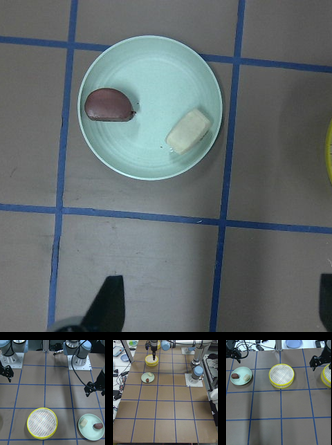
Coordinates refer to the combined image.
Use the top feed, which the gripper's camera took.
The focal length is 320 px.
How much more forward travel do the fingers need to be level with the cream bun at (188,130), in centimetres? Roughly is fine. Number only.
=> 27
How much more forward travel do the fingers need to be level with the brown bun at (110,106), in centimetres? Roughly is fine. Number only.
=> 28
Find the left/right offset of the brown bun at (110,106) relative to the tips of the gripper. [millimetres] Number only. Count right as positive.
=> -125
